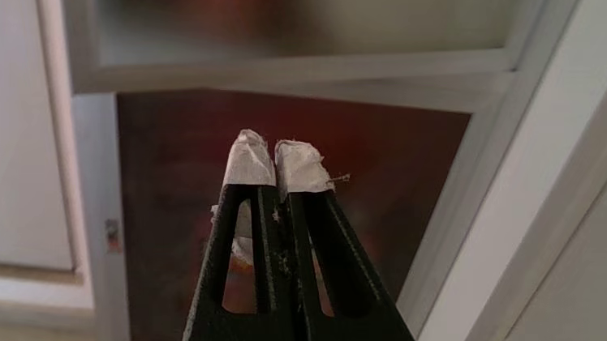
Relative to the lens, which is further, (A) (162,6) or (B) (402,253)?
(B) (402,253)

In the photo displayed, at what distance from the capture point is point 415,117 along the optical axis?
842mm

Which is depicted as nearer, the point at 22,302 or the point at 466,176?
the point at 466,176

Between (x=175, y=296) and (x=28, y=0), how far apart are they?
64.8cm

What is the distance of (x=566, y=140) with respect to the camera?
750 mm

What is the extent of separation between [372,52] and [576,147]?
0.292 m

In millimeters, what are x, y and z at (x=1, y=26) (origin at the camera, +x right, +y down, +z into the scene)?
(-576, -277, 926)

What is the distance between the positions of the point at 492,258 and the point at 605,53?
14.57 inches

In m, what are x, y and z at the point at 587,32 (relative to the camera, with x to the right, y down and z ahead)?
(0.358, -0.176, 0.721)

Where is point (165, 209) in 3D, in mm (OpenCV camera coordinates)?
(-253, 70, 928)

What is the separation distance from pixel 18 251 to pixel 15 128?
1.294ft

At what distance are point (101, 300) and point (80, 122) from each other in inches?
17.43

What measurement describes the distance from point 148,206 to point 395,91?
0.468m

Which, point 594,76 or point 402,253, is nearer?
point 594,76

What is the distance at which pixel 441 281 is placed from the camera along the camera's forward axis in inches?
42.39

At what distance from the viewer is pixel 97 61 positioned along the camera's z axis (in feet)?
1.863

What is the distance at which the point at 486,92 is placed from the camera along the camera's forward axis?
81.7cm

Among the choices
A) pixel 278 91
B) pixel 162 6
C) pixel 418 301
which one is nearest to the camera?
pixel 162 6

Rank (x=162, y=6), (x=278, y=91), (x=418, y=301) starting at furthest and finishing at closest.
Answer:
1. (x=418, y=301)
2. (x=278, y=91)
3. (x=162, y=6)

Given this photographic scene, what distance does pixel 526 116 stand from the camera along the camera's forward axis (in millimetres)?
841

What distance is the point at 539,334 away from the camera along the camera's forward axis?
846 millimetres

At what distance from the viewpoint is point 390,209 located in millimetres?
957

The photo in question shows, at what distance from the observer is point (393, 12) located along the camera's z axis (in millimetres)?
677
